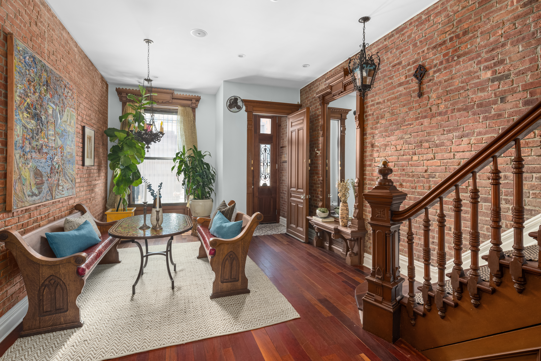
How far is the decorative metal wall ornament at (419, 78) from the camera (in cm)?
290.4
